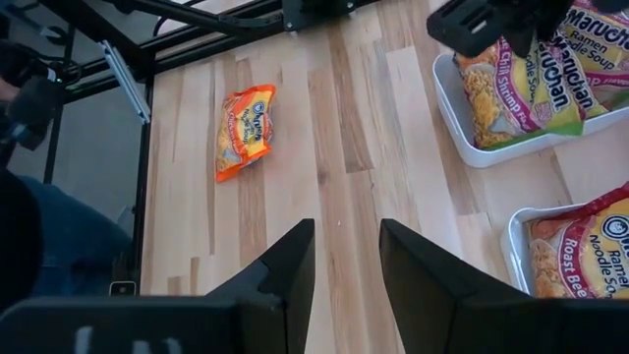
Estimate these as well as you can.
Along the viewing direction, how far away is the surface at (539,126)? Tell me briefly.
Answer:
Close to 0.337 meters.
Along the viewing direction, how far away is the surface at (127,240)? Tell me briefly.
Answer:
Close to 0.549 meters.
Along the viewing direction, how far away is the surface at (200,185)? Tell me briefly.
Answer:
Close to 0.537 meters.
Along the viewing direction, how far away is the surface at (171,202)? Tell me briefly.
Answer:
Close to 0.545 meters.
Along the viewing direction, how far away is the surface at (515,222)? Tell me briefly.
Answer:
Close to 0.369 meters.
